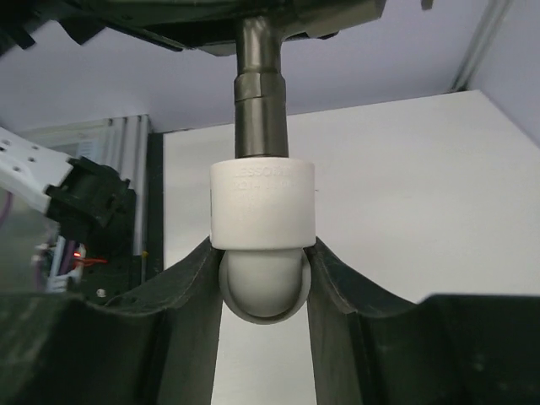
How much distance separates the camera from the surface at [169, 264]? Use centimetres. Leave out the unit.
48.3
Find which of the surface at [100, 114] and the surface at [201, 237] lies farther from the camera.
surface at [100, 114]
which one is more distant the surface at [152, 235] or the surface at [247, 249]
surface at [152, 235]
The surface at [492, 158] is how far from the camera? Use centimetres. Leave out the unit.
60.0
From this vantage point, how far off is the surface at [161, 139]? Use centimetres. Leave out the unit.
65.3
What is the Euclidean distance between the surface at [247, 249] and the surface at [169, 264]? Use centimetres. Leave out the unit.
40.3
